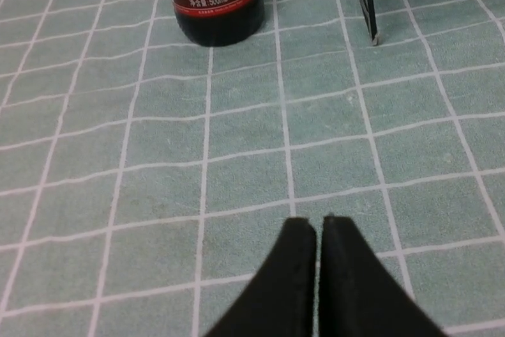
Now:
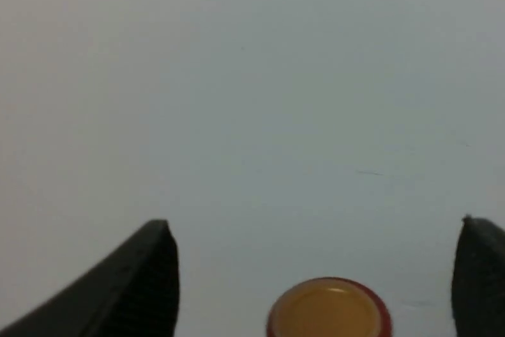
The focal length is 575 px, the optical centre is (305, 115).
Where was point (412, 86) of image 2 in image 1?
out of view
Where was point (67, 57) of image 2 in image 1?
out of view
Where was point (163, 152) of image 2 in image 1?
out of view
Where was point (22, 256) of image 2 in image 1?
out of view
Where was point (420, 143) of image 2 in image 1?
out of view
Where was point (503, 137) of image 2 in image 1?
out of view
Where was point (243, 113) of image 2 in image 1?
out of view
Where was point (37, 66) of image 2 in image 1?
out of view
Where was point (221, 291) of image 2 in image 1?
out of view
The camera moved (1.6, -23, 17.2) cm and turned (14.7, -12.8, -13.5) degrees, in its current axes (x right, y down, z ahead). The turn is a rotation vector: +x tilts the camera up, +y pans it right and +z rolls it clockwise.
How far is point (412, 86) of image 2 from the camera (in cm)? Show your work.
Match in image 1: out of view, so can't triangulate
Estimated depth ≈ 29.5 cm
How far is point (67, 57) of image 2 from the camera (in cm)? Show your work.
Match in image 1: out of view, so can't triangulate
Estimated depth ≈ 32.7 cm
